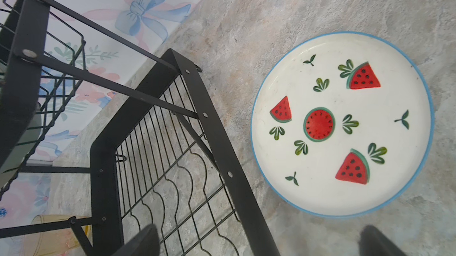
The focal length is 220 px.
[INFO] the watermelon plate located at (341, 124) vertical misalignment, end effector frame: 37 millimetres down
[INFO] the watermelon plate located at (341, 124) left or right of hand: right
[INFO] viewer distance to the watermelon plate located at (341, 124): 254 millimetres
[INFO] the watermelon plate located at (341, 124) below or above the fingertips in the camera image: above
